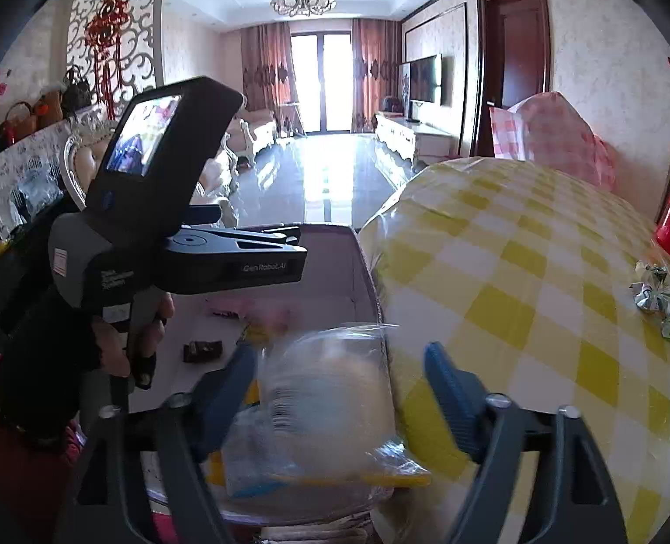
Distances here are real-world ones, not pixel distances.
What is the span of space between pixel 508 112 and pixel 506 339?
1.300 metres

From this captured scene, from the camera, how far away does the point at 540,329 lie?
0.582 feet

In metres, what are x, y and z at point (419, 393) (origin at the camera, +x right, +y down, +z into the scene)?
(0.053, 0.076, 0.151)

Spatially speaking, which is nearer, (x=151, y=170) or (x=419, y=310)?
(x=151, y=170)

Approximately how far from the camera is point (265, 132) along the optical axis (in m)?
3.681

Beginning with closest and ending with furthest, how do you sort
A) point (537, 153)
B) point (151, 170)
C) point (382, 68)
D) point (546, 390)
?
point (151, 170), point (546, 390), point (537, 153), point (382, 68)

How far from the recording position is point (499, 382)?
0.147 m

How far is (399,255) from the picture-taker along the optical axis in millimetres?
264

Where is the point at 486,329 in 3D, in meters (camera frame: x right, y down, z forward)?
(0.119, 0.045, 0.184)

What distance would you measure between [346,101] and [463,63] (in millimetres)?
2842

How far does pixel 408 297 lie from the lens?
0.217 metres

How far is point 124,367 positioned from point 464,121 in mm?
3197

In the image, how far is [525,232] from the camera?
0.302 meters

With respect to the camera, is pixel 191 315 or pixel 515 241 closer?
pixel 515 241

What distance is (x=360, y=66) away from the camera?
3964 mm

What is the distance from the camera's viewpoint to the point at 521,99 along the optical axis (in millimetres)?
1493

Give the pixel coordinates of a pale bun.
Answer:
[326, 402]

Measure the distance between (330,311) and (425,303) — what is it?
0.611ft
